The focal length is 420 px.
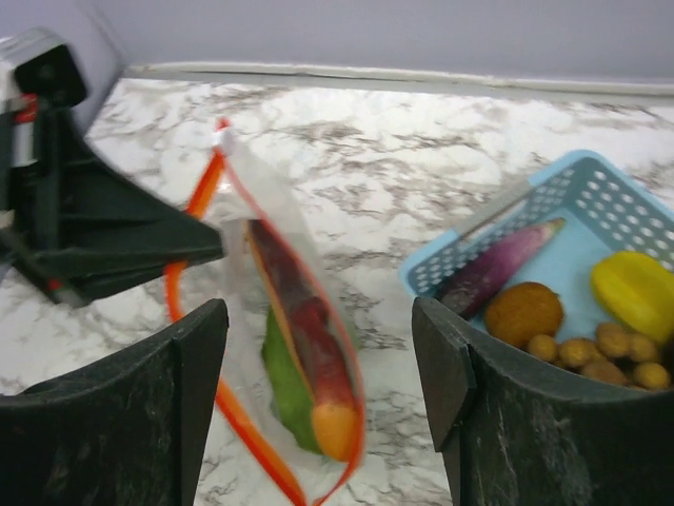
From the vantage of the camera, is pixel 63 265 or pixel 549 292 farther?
pixel 549 292

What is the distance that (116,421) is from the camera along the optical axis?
0.234 ft

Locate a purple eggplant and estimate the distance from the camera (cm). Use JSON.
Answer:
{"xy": [495, 264], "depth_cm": 38.5}

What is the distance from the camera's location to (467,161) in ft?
1.573

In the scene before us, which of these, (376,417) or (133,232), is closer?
(133,232)

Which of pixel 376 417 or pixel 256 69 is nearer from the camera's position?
pixel 376 417

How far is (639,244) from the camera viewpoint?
366 millimetres

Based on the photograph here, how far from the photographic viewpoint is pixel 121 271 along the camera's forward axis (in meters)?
0.221

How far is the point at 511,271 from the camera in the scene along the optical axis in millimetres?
386

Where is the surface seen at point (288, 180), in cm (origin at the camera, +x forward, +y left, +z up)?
(52.2, 6.4, 9.3)

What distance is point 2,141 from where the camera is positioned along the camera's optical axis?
0.201 metres

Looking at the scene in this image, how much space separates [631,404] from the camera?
4.3 cm

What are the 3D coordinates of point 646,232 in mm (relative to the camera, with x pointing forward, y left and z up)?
(352, -264, 19)

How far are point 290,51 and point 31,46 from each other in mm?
399

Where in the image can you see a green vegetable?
[284, 390]

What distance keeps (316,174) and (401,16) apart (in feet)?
0.700

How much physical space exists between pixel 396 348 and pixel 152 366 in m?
0.346

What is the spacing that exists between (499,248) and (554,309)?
2.90 inches

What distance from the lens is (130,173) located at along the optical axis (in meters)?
0.587
